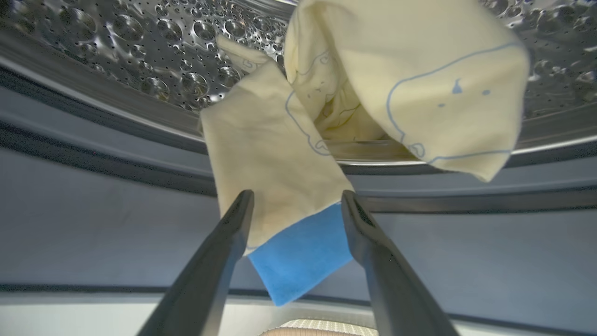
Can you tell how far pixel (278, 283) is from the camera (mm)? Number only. 126
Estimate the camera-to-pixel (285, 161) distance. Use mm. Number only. 130
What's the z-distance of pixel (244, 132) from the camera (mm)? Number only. 134
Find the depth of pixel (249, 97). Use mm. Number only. 144
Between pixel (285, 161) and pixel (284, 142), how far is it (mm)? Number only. 12
